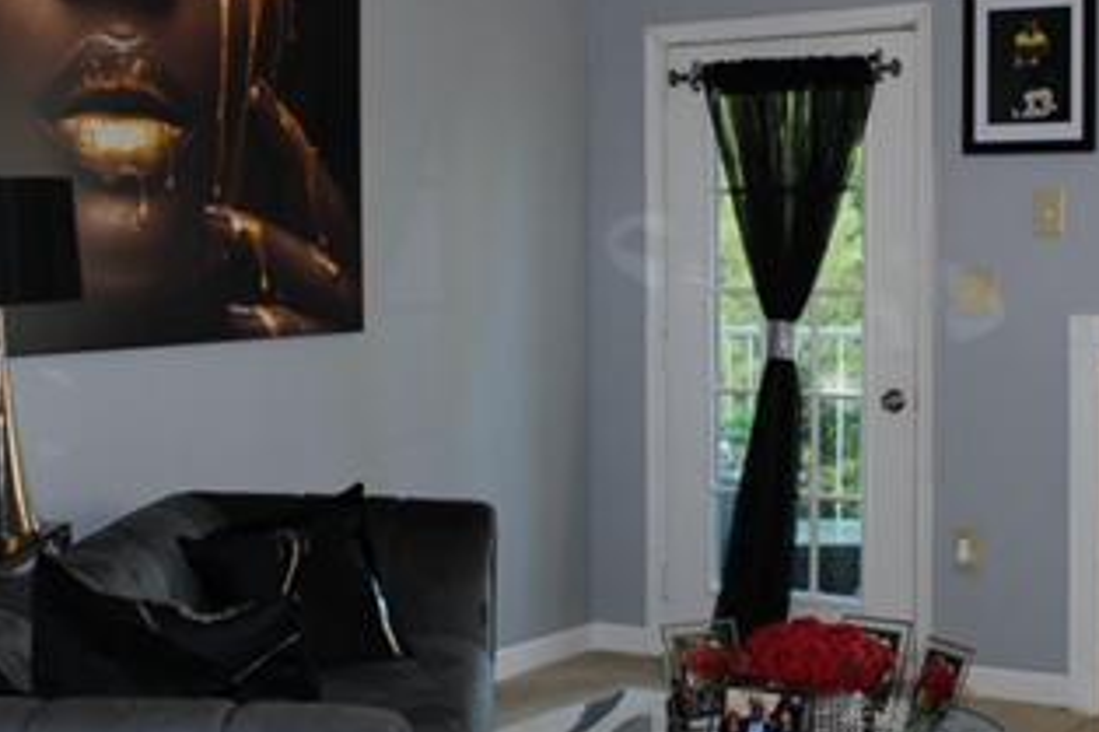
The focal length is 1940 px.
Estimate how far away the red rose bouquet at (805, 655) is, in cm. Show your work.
Endpoints: (687, 655), (893, 669)
True size ≈ 35.5 cm
Size in pixels = √((893 - 687)² + (669 - 655)²) = 206 px
Depth = focal length × true size / size in pixels = 1940 × 35.5 / 206 = 334.3 cm
